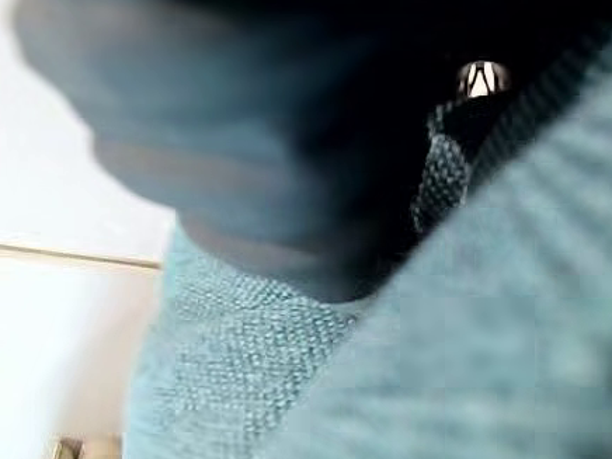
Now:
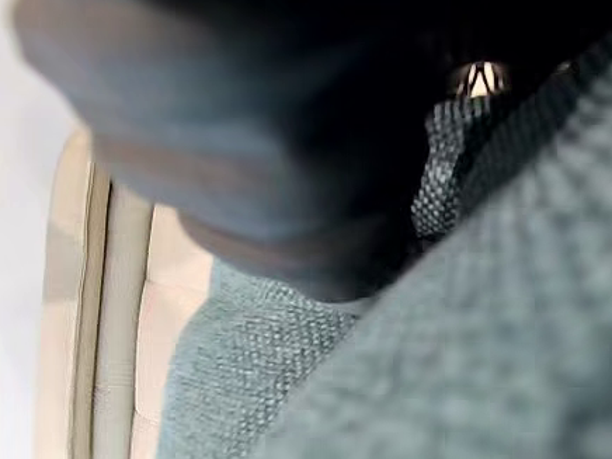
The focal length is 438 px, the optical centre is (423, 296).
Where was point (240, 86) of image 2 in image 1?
on the gripper
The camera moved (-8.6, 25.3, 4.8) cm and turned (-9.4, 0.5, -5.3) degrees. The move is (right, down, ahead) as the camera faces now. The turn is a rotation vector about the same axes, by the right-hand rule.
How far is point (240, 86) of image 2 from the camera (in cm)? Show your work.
Match in image 1: it moves with the camera, so can't triangulate
Estimated depth ≈ 5.7 cm
